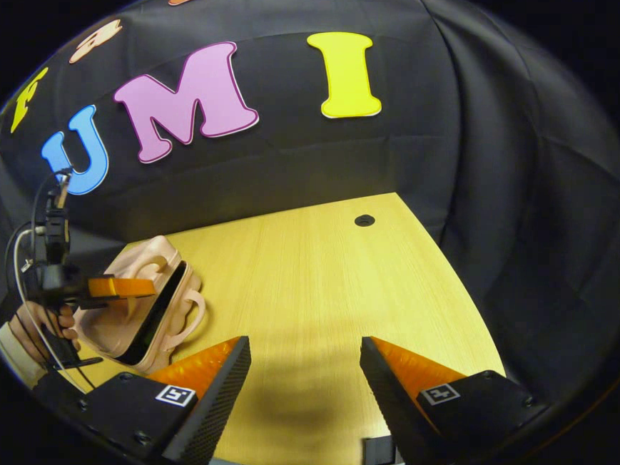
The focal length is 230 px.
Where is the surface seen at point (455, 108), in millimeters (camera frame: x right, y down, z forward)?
(451, -436, 494)

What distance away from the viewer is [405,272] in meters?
0.437

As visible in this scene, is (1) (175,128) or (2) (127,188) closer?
(1) (175,128)

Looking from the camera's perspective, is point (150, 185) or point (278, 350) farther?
point (150, 185)

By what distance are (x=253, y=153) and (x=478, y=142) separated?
67.2cm

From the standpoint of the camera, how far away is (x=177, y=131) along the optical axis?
46.4cm

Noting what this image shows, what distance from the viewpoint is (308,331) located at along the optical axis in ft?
1.194

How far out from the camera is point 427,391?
63 mm

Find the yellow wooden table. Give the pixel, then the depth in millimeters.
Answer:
[305,279], 477 millimeters

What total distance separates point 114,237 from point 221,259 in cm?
58.1

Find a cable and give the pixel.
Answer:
[18, 264]

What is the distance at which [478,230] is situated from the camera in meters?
0.635

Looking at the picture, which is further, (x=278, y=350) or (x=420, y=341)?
(x=278, y=350)

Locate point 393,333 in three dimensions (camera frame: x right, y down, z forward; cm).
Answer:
(14.1, 18.8, 32.7)

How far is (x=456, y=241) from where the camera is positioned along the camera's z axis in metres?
0.753

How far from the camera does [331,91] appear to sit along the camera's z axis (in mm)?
465

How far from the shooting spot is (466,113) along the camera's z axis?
0.482 meters

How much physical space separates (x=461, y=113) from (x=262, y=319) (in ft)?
2.770

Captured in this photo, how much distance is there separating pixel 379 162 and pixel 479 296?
696 millimetres

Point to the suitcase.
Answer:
(127, 322)
